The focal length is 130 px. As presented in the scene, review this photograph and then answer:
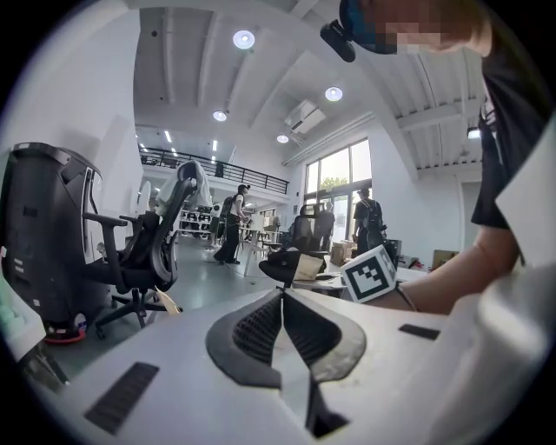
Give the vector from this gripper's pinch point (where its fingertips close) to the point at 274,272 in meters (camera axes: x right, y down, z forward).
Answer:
(-0.052, 0.374, 0.974)

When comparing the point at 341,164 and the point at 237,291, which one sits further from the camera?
the point at 341,164

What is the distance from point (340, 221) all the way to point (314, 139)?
3.74m

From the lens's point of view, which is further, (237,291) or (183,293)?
(237,291)

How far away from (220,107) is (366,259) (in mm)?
7014

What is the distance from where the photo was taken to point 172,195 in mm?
608

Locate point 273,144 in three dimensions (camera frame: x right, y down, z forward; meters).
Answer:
(-0.355, -4.048, 6.190)

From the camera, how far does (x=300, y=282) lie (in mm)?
260

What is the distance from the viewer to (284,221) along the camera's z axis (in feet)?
21.29

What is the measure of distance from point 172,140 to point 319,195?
765.8 cm

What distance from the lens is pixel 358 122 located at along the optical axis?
3.37 meters

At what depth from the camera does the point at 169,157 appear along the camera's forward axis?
4.33 meters

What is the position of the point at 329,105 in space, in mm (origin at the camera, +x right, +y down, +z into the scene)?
(1860, -4409, 3770)

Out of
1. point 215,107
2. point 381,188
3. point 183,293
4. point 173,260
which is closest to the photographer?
point 173,260

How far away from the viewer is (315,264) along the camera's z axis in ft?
0.88

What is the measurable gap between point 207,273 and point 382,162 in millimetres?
4909

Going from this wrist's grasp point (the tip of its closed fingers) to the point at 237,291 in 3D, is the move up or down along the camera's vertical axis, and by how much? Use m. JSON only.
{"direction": "down", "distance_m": 0.780}

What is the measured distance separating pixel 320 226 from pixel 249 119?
6231 millimetres

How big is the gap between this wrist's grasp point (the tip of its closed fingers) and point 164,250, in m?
0.93

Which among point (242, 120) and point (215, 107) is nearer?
point (215, 107)

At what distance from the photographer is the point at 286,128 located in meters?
5.40

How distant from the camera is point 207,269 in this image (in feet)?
6.51

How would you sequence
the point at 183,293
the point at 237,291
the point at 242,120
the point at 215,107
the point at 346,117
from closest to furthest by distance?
the point at 183,293
the point at 237,291
the point at 346,117
the point at 215,107
the point at 242,120

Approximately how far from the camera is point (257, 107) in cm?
445.3

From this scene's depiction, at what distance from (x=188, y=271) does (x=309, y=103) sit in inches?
227.32

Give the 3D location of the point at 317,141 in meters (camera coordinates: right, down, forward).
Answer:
(1.583, -3.458, 4.916)

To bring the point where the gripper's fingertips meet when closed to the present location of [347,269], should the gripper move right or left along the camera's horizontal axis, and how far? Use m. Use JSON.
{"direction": "right", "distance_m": 0.097}
